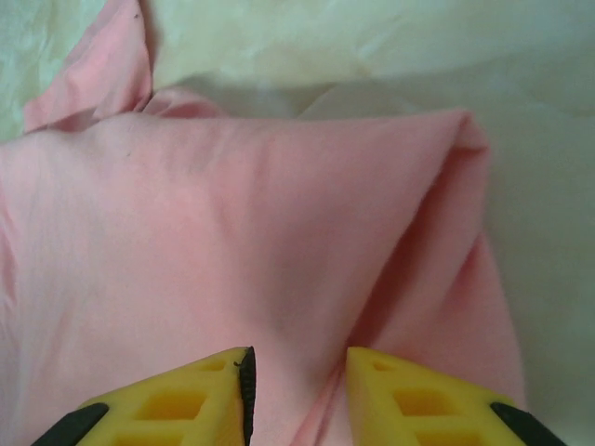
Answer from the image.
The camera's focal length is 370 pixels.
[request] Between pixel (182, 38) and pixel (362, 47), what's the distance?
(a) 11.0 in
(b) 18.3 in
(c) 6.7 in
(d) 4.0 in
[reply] (d) 4.0 in
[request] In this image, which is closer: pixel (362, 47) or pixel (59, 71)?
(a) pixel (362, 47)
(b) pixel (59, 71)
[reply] (a) pixel (362, 47)
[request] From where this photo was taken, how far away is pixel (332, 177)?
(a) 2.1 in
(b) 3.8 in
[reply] (b) 3.8 in
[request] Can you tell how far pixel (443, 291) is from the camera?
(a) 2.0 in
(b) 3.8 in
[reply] (b) 3.8 in
